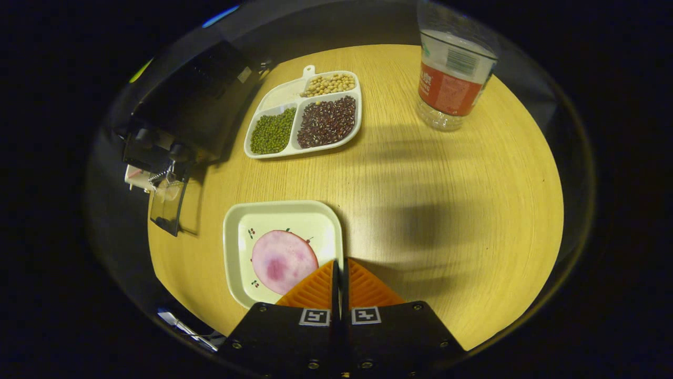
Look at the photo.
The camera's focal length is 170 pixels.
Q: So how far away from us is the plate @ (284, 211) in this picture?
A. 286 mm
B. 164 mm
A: B. 164 mm
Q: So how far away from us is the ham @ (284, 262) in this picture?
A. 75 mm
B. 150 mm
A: B. 150 mm
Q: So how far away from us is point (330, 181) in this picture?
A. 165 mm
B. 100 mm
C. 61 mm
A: A. 165 mm
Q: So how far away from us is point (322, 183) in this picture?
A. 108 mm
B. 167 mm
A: B. 167 mm
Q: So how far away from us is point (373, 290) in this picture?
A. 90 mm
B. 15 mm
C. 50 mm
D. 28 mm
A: A. 90 mm
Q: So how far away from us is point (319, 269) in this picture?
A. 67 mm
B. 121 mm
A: B. 121 mm
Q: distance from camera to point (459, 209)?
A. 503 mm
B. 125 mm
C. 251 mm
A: B. 125 mm
